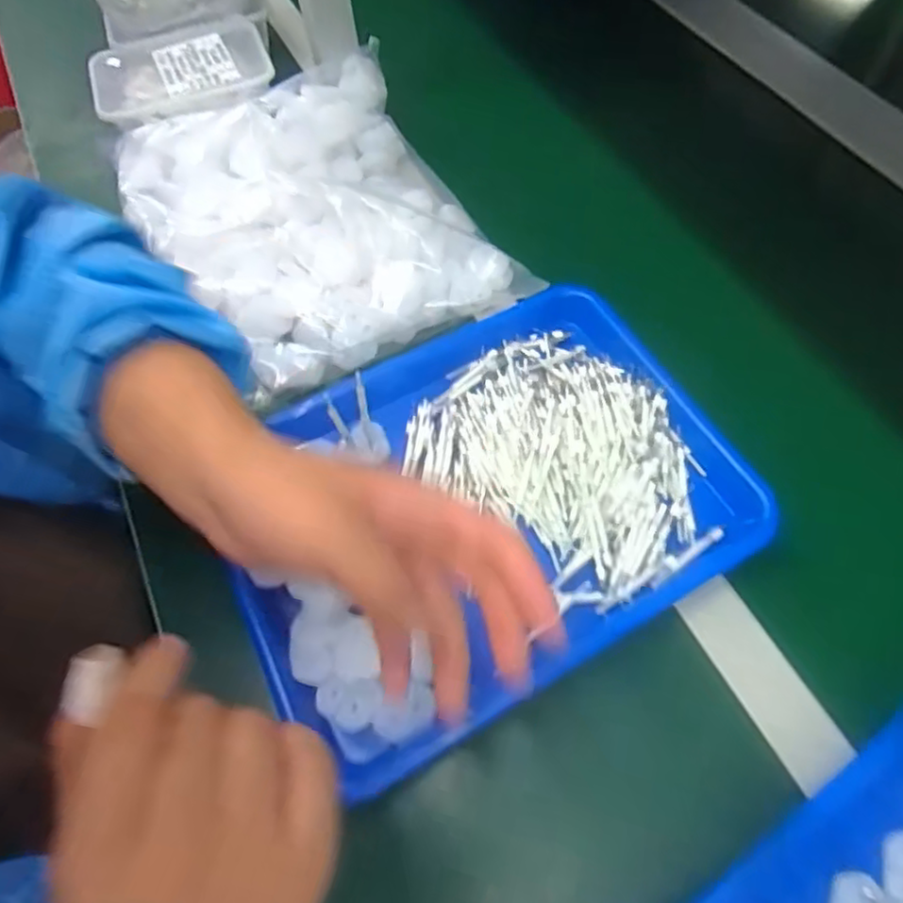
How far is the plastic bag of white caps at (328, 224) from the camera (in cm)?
56.7
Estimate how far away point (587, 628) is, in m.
0.44
